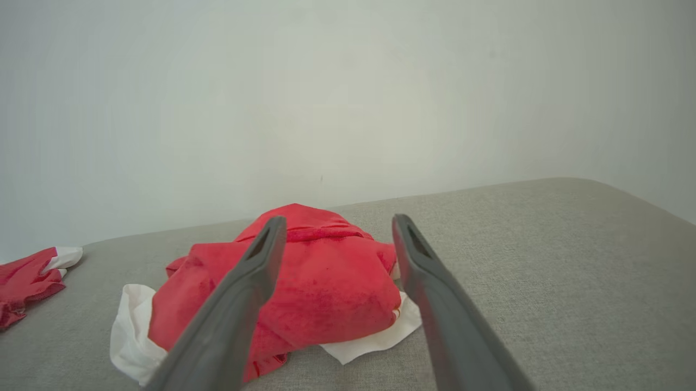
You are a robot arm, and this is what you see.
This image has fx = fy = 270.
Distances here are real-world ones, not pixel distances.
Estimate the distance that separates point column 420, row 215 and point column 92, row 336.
approx. 41.3 cm

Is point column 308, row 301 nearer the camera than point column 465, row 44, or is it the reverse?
point column 308, row 301

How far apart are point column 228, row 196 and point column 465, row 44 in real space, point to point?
approx. 61.9 cm

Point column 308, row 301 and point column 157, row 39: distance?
approx. 66.7 cm

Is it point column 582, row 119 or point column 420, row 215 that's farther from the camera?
point column 582, row 119

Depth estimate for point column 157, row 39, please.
approx. 53.5 cm

